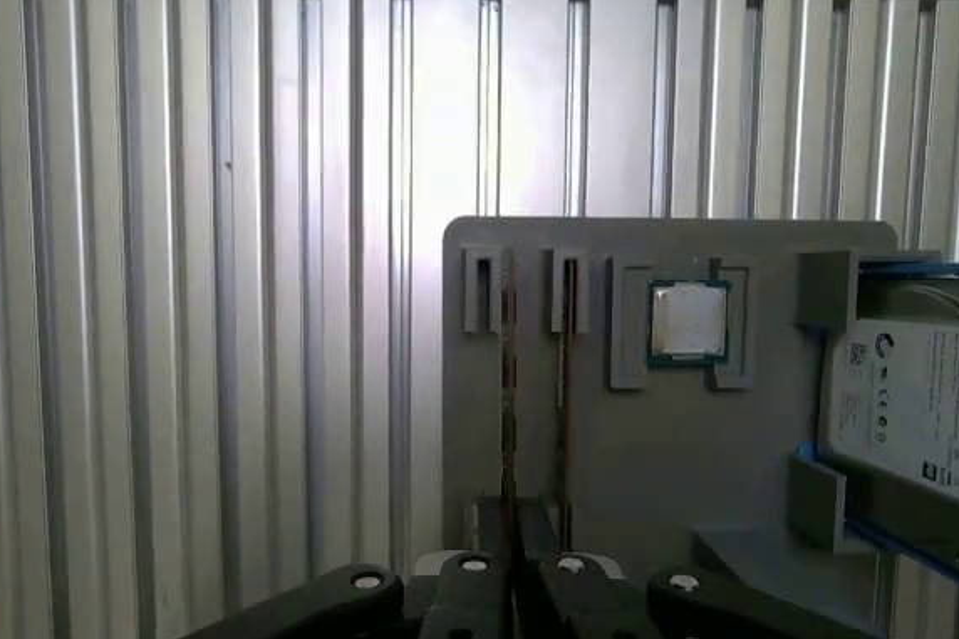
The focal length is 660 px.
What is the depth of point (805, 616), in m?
0.101
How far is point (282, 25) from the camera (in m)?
0.287
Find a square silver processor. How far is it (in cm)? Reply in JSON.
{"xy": [686, 309], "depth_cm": 28.5}
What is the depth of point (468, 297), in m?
0.284
